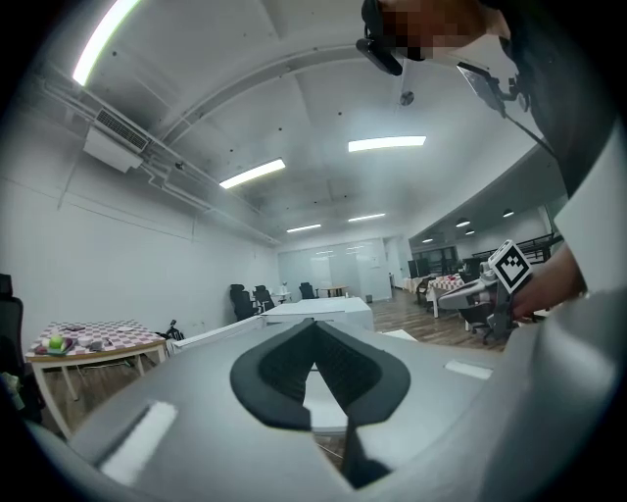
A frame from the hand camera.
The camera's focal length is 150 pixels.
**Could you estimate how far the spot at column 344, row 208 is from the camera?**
roughly 594 centimetres

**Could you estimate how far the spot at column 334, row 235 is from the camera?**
roughly 627 centimetres

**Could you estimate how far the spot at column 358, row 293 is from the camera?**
roughly 562 centimetres

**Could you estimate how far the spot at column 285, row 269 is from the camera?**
roughly 652 centimetres

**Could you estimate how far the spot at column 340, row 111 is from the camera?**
roughly 202 centimetres

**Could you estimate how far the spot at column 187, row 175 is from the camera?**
roughly 221 centimetres

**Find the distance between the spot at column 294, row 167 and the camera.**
roughly 344 centimetres

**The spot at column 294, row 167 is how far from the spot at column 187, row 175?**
roughly 242 centimetres

